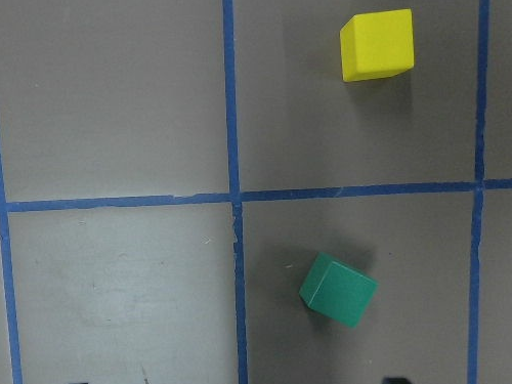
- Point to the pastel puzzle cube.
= not in this picture
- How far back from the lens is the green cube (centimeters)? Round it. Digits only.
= 44
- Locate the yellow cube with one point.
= (377, 44)
